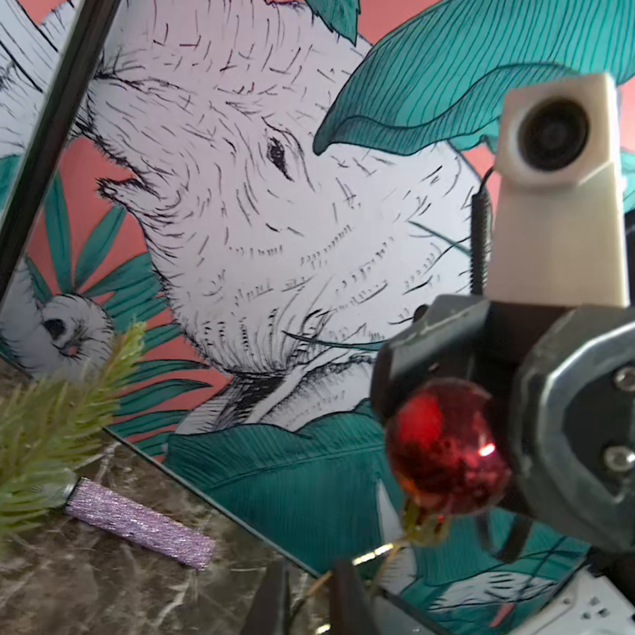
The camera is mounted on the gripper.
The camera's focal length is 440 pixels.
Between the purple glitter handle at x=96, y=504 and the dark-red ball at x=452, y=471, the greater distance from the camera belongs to the purple glitter handle.
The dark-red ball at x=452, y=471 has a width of 2.1 centimetres.
